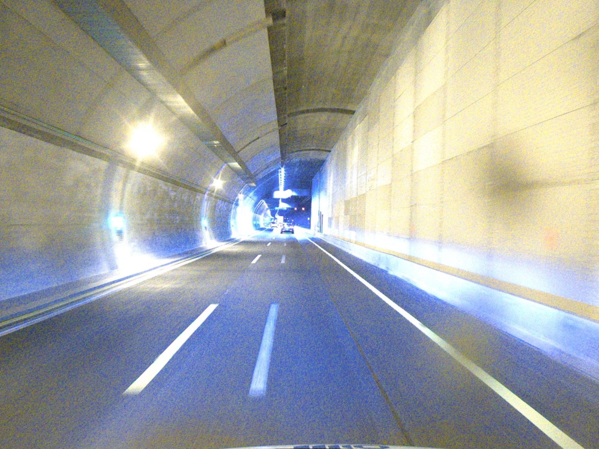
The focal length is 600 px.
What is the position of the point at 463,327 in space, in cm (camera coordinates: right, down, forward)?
(245, 148, 900)

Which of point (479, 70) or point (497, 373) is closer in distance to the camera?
point (497, 373)

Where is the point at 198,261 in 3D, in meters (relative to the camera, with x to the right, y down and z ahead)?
(-4.04, 1.41, 24.38)

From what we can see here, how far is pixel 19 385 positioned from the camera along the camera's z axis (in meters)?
5.77

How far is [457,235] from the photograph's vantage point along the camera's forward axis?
14485 mm

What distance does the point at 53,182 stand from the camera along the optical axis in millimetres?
13790

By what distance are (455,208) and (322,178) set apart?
5750cm

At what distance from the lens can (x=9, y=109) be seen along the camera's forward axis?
10892 mm

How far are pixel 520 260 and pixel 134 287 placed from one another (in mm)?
8564

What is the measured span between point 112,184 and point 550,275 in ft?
43.0

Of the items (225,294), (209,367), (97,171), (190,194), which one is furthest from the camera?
(190,194)

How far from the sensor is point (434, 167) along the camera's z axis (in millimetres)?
16973

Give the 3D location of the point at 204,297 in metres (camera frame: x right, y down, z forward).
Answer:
(-1.97, 1.44, 12.54)

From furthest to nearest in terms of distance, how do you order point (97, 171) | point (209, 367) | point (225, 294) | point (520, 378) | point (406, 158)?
point (406, 158), point (97, 171), point (225, 294), point (209, 367), point (520, 378)

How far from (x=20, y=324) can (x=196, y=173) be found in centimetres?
2253

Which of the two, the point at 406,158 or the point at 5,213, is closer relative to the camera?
the point at 5,213

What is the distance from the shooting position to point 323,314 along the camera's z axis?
1029cm

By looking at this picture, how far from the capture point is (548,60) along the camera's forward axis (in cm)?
949

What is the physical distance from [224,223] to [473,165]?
129ft

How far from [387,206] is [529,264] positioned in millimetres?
15037

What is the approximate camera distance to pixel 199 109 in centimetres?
2132

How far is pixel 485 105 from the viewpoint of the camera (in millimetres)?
12580

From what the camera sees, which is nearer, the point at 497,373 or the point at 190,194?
the point at 497,373
